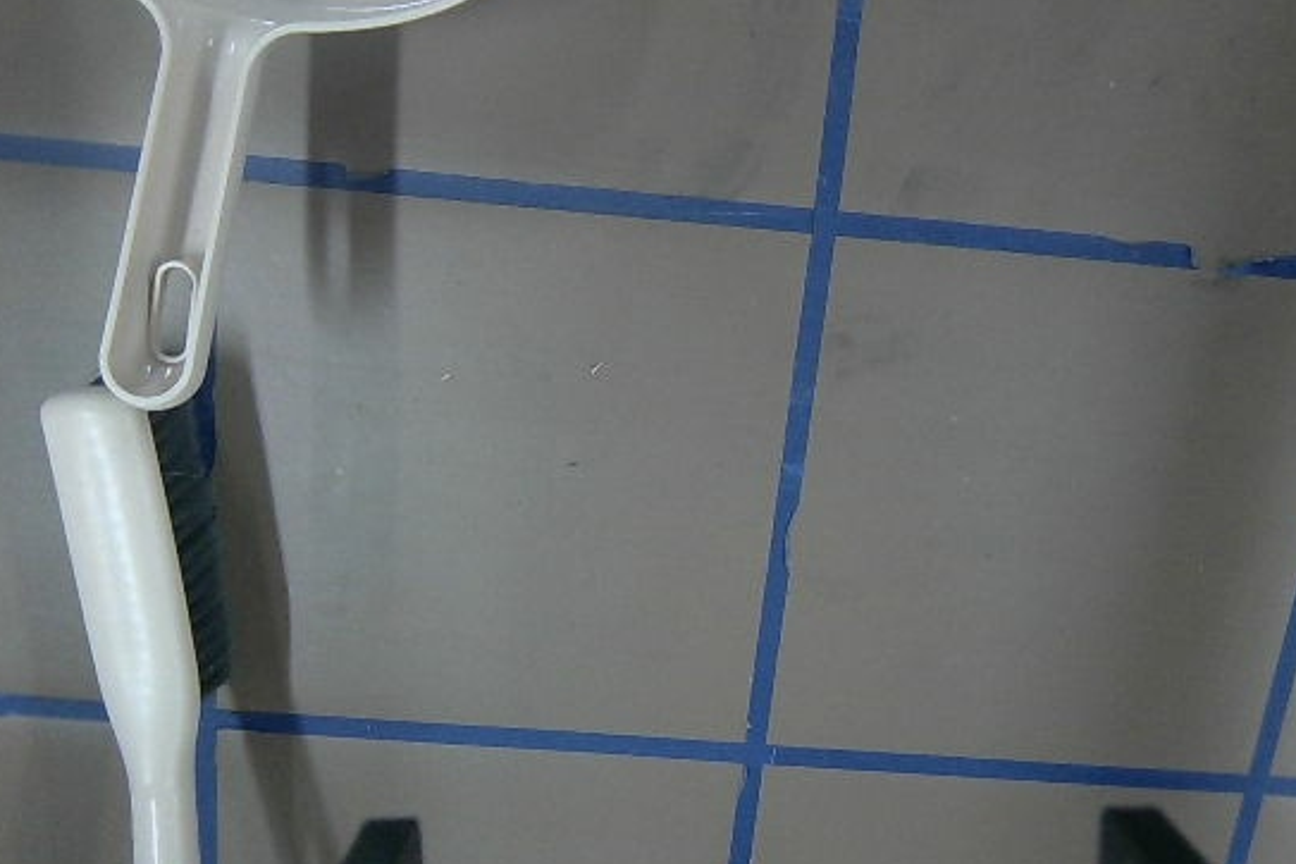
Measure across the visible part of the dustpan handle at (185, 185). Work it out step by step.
Physical size ≈ 13.2 cm
Endpoints: (151, 410), (212, 18)
Size in pixels = √((212 − 151)² + (410 − 18)²) = 397 px
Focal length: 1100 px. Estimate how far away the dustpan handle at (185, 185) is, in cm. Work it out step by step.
Distance from the camera = focal length × physical size ÷ size in pixels = 1100 × 13.2 ÷ 397 = 36.6 cm
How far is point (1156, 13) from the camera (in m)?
0.427
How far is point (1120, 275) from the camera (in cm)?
45.3
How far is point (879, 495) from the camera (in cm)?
47.2
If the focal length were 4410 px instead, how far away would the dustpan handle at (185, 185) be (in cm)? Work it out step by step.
Distance from the camera = focal length × physical size ÷ size in pixels = 4410 × 13.2 ÷ 397 = 146.6 cm
